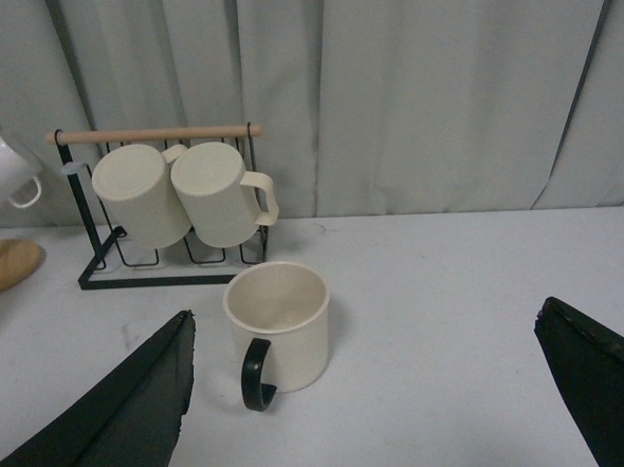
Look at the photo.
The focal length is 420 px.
Question: Should the robot shift its gripper right or left to make more space between the gripper and the small white mug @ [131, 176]?
Answer: Right.

Question: Which way, left or right, should the small white mug be dragged across the image to reach the cup?
Answer: Right.

Question: Down or up in the picture: which way must the cup go to end up at the small white mug?
Answer: Up.

